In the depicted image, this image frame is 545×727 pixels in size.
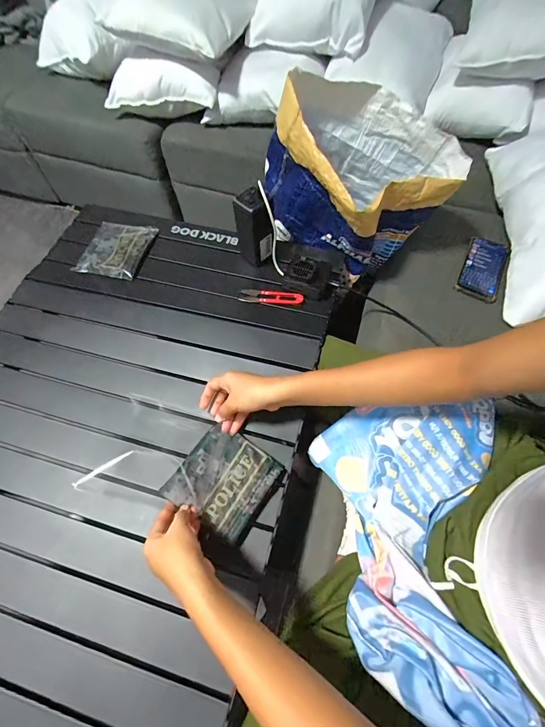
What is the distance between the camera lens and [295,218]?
0.647 m

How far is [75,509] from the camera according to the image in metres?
0.464

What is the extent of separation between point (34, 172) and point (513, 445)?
1.674 metres

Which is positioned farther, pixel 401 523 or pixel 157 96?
pixel 157 96

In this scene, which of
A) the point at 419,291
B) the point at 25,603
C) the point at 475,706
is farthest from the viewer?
the point at 419,291

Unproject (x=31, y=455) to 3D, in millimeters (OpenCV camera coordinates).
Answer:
(-364, 139, 500)

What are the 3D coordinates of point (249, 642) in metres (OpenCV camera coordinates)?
(-0.019, 0.236, 0.280)

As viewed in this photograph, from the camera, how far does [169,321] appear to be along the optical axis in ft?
1.902

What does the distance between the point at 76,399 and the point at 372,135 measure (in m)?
0.728

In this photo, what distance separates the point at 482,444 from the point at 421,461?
0.087m

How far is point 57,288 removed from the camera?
2.087 ft

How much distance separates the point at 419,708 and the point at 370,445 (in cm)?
26.6

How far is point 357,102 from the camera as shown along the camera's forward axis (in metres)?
0.594

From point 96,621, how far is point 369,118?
0.899 metres

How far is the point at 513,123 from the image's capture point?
0.877m

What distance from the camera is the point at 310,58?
840 mm

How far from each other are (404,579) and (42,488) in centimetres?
51.1

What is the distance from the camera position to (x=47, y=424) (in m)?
0.523

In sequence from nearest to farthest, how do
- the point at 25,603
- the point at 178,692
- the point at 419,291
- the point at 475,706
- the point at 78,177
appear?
the point at 475,706 < the point at 178,692 < the point at 25,603 < the point at 419,291 < the point at 78,177

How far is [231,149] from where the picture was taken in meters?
0.943

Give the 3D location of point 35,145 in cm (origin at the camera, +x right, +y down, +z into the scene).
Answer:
(-82.0, -75.3, 114.3)

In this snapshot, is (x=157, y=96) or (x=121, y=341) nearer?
(x=121, y=341)

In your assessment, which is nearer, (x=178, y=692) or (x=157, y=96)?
(x=178, y=692)
